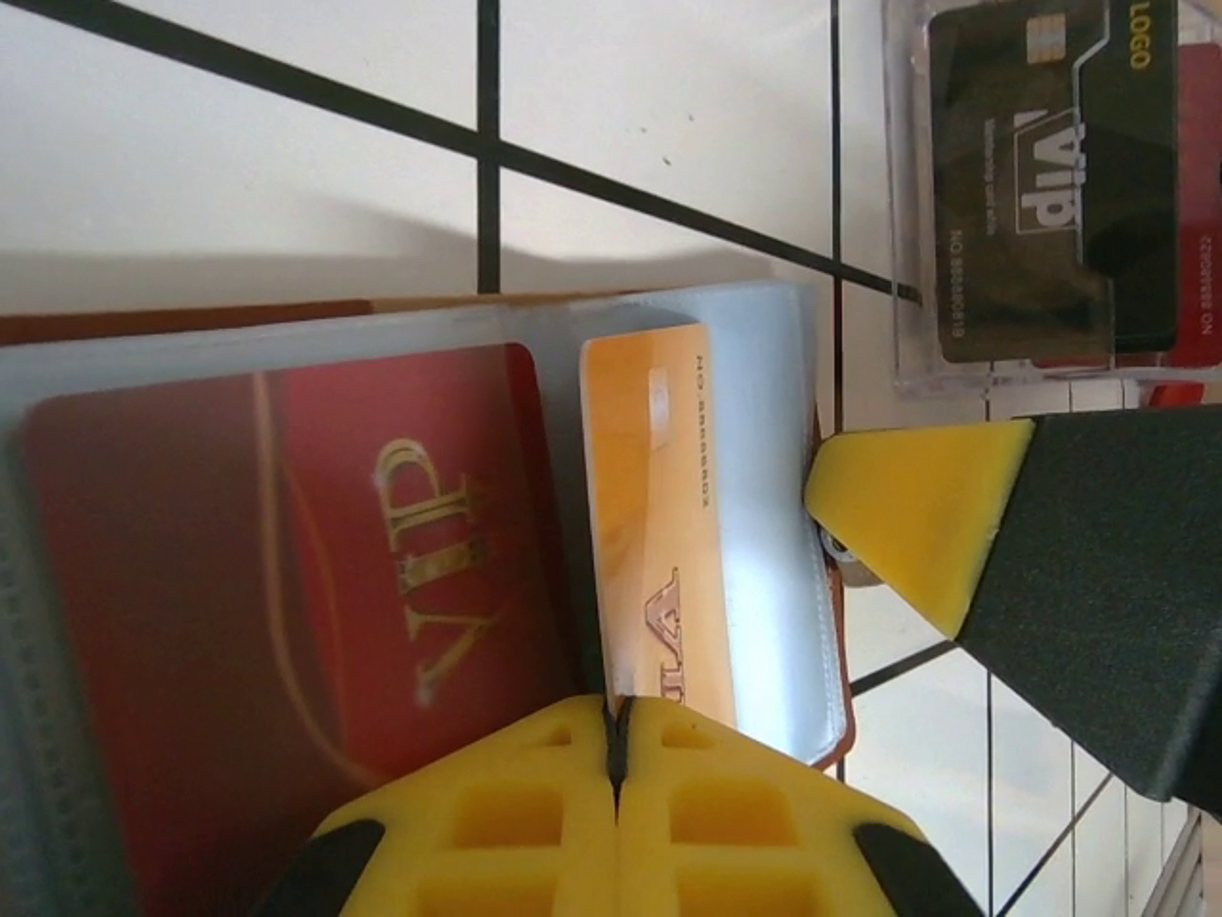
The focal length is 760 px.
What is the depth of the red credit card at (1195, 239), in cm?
20.1
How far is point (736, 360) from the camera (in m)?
0.129
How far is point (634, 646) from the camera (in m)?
0.091
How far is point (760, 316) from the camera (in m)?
0.135
